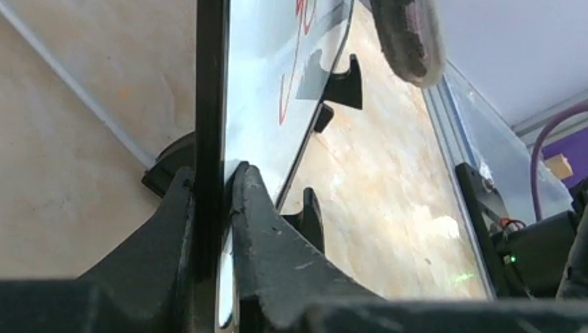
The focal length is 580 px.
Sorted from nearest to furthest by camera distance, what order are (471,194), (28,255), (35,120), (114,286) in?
1. (114,286)
2. (28,255)
3. (35,120)
4. (471,194)

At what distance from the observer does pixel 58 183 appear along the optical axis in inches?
7.15

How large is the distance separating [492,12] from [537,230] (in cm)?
31.0

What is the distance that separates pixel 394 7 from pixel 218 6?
170 millimetres

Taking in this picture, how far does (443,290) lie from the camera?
396mm

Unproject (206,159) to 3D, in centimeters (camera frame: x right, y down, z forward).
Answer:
(-1.8, -0.2, 12.0)

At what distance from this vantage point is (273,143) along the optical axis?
17.8 centimetres

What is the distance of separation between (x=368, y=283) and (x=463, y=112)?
61.1 centimetres

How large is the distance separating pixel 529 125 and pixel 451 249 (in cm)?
46.8

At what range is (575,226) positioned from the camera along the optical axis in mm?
458

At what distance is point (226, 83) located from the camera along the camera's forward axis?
0.371ft

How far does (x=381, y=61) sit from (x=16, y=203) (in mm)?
411

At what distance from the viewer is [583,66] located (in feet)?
2.529

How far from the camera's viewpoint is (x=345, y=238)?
1.059ft

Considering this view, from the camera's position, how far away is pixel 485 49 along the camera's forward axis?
734 mm

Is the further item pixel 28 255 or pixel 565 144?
pixel 565 144

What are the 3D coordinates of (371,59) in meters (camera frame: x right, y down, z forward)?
(0.065, -0.093, 0.507)

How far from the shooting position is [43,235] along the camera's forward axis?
0.556ft

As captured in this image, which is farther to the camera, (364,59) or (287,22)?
(364,59)

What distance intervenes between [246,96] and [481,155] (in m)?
0.534

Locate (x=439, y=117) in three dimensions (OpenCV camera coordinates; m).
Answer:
(0.139, -0.049, 0.584)

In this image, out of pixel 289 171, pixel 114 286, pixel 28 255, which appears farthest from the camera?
pixel 289 171
